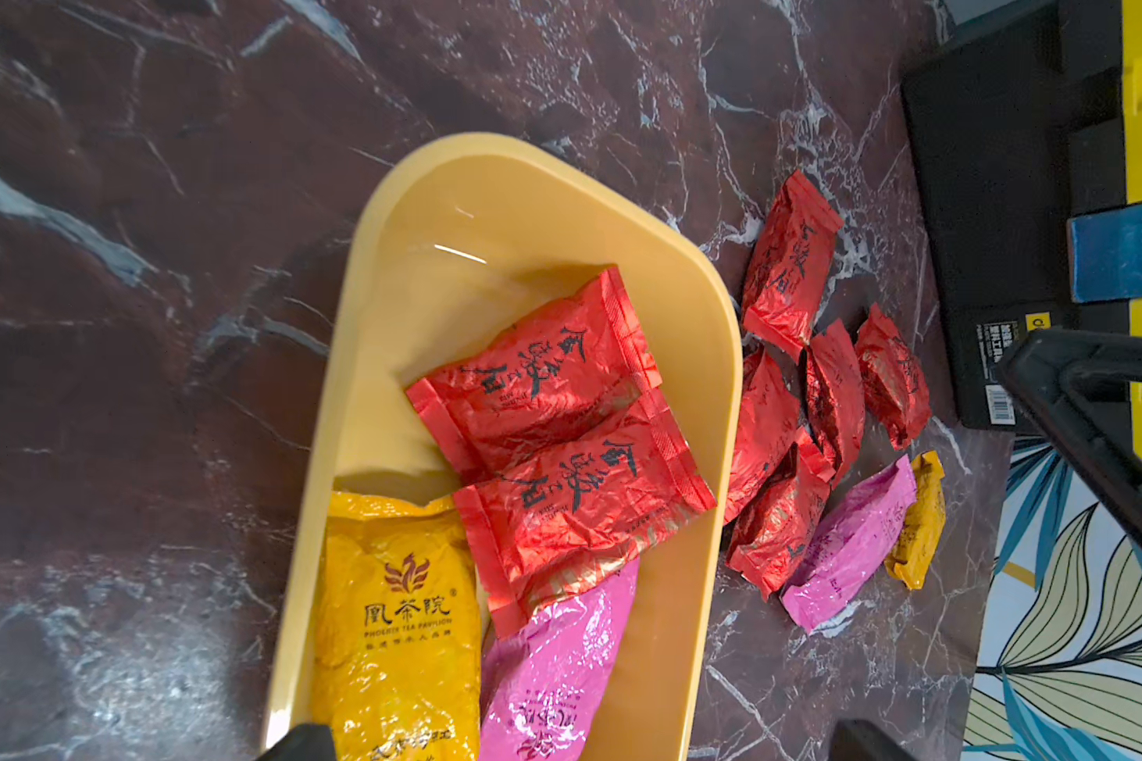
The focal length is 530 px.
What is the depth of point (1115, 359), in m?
0.153
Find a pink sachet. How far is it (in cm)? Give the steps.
Location: (855, 537)
Opposite edges: (790, 615), (911, 471)
Size in the image = √((911 - 790)² + (615 - 471)²) = 188 px
Real size ≈ 13.8 cm
Distance = focal length × real size / size in the image = 530 × 13.8 / 188 = 38.9 cm
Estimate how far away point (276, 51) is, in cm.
17.8
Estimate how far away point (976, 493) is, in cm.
60.3
